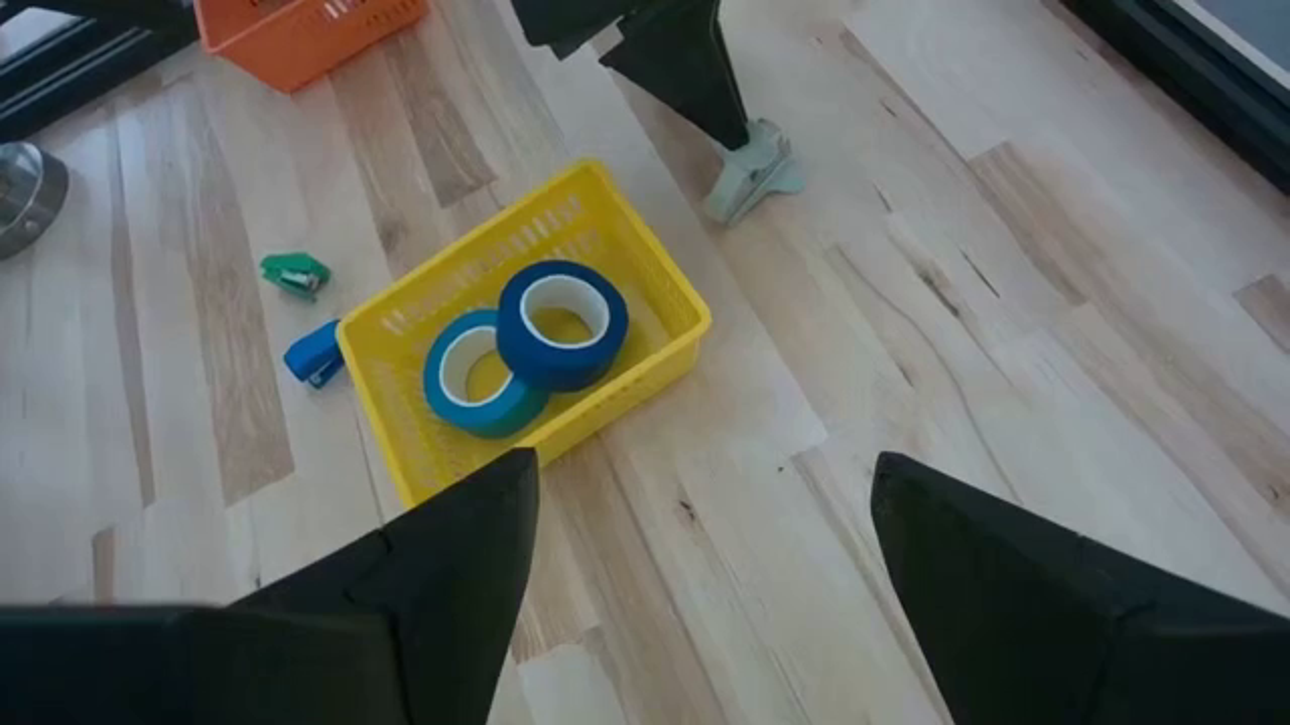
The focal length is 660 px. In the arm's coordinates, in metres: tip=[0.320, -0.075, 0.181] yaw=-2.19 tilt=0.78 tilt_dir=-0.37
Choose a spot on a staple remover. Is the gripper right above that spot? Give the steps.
Staple remover: at (752, 176)
Where the gripper would land: (775, 576)
Gap right in the image ≈ 0.004 m
Gap up in the image ≈ 0.187 m
Image right, in the arm's axes = (cos(yaw), sin(yaw)) = (cos(-2.19), sin(-2.19)) = (-0.580, -0.814)
Image up, in the arm's axes = (-sin(yaw), cos(yaw)) = (0.814, -0.580)
Move = gap right × image right + gap up × image up = 0.004 × (-0.580, -0.814) + 0.187 × (0.814, -0.580) = (0.150, -0.112) m
New position = tip + move = (0.320, -0.075) + (0.150, -0.112) = (0.470, -0.187) m
Length of the move = √(0.150² + (-0.112)²) = 0.187 m
Lined up (within 0.02 m)? 0.187 ≥ 0.02, so no
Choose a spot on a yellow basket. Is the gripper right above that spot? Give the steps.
Yellow basket: at (448, 286)
Where the gripper would land: (775, 576)
Gap right in the image ≈ -0.150 m
Gap up in the image ≈ 0.138 m
Image right, in the arm's axes = (cos(yaw), sin(yaw)) = (cos(-2.19), sin(-2.19)) = (-0.580, -0.814)
Image up, in the arm's axes = (-sin(yaw), cos(yaw)) = (0.814, -0.580)
Move = gap right × image right + gap up × image up = -0.150 × (-0.580, -0.814) + 0.138 × (0.814, -0.580) = (0.199, 0.042) m
New position = tip + move = (0.320, -0.075) + (0.199, 0.042) = (0.519, -0.033) m
Length of the move = √(0.199² + 0.042²) = 0.203 m
Lined up (within 0.02 m)? 0.203 ≥ 0.02, so no
